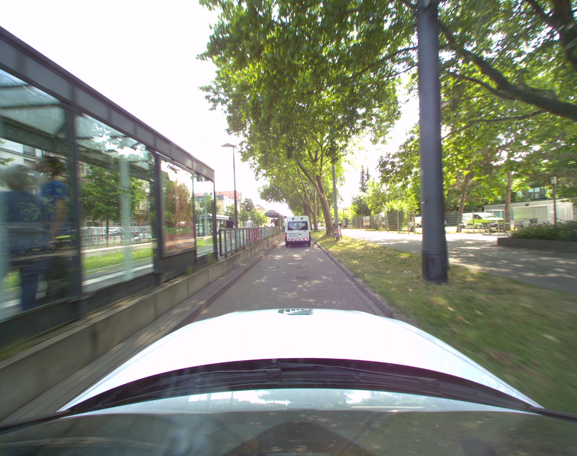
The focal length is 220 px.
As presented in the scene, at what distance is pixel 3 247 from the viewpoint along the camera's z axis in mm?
2047

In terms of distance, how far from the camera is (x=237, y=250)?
8.46 meters

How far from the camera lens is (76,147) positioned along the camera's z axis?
8.16 feet

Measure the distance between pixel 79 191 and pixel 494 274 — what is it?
7678 mm

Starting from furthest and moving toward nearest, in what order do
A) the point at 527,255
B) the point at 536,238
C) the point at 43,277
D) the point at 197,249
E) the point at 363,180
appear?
the point at 363,180 → the point at 536,238 → the point at 527,255 → the point at 197,249 → the point at 43,277

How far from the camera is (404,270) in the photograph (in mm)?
6174

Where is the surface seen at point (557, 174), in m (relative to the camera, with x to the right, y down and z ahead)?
(21.46, -4.18, 17.52)

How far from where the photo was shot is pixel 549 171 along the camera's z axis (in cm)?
2187

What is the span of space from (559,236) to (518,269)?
3.60 meters

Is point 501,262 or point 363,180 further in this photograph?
point 363,180

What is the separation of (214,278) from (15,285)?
3760mm

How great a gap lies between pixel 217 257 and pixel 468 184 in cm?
2249

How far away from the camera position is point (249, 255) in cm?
995

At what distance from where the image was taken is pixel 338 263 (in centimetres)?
834

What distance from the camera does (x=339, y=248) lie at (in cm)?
1250

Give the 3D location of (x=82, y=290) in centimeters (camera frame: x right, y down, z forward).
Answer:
(-242, 73, 249)

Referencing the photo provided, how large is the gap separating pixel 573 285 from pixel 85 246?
25.3 ft

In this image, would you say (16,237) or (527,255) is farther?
(527,255)

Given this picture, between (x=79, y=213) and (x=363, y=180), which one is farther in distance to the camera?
(x=363, y=180)

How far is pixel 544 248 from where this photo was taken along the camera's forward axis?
24.3ft

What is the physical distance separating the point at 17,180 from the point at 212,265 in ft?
12.5

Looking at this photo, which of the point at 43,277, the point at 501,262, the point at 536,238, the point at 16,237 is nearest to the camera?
the point at 16,237

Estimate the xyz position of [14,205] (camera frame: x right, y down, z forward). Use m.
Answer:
(-2.50, -0.19, 1.94)
